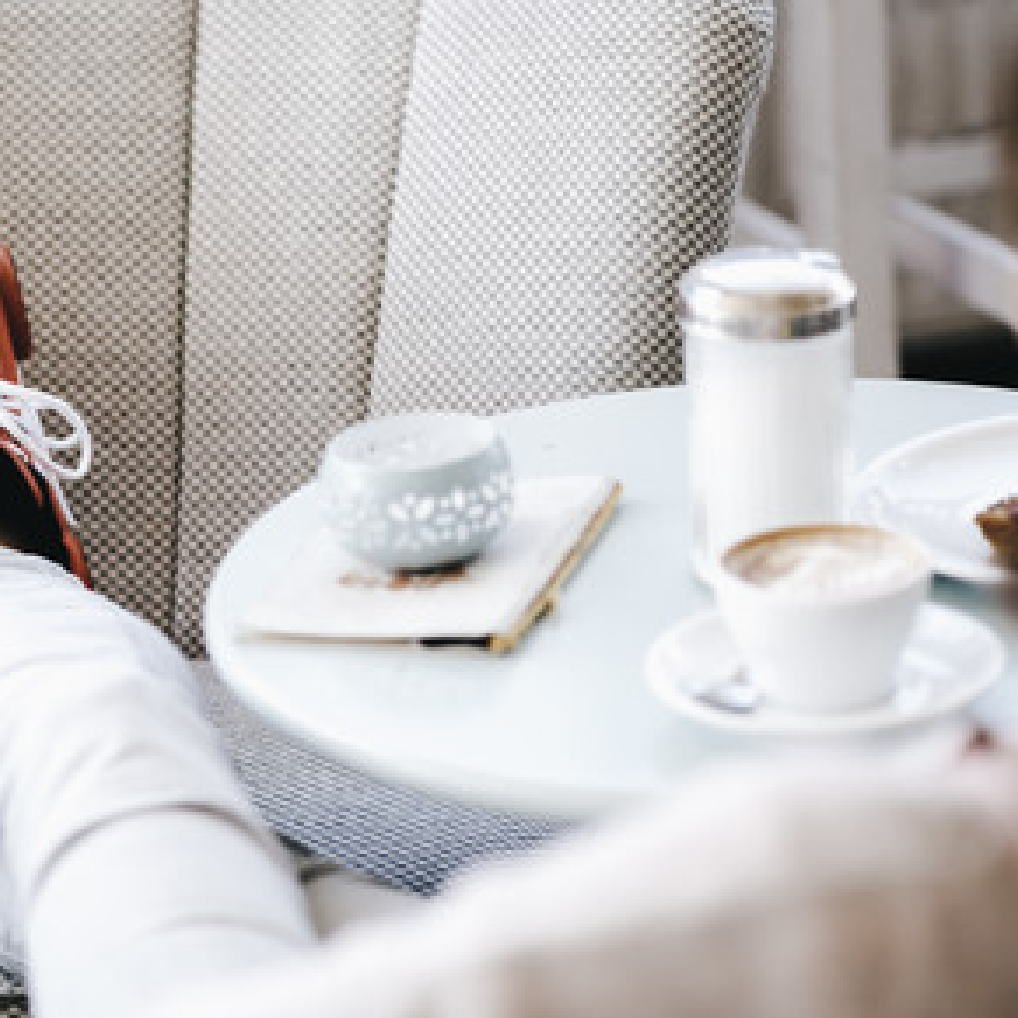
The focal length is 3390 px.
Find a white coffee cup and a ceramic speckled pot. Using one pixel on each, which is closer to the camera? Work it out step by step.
White coffee cup: at (823, 610), depth ≈ 130.2 cm
Ceramic speckled pot: at (418, 488), depth ≈ 148.0 cm
Depths: 130.2 < 148.0
Closer to the camera: white coffee cup
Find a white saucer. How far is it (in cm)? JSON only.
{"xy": [914, 701], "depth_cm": 134.0}
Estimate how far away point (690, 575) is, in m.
1.509
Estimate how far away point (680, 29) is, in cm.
183.7
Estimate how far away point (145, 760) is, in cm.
137.4
